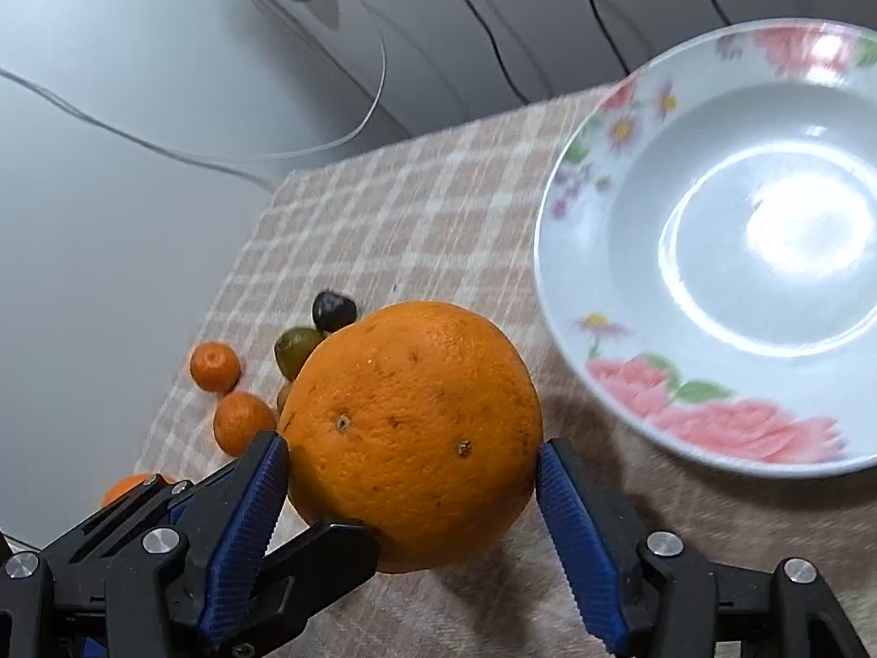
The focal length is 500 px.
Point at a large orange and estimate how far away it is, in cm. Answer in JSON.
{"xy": [410, 425], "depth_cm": 10.9}
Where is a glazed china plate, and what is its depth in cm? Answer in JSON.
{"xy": [783, 268], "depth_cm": 12.7}
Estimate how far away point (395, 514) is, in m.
0.106
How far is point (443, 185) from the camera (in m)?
0.289
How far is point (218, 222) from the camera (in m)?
0.468
